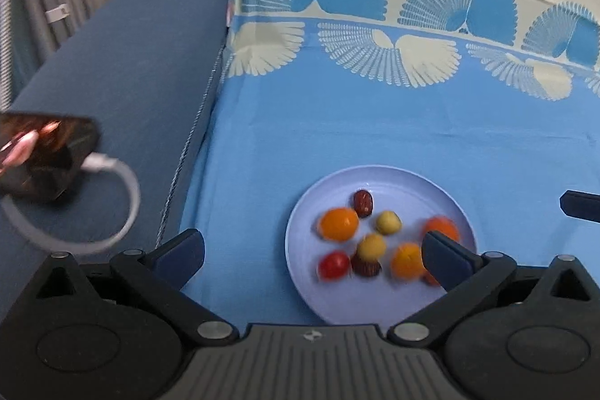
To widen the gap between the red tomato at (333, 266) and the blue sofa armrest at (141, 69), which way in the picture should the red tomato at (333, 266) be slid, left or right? right
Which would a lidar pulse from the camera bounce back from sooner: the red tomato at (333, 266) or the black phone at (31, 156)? the black phone
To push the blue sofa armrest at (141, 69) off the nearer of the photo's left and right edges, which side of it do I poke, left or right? right
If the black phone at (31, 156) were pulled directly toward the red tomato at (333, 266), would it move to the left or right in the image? right
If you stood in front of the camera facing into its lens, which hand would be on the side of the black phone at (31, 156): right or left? right
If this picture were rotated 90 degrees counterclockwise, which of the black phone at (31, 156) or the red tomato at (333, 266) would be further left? the black phone
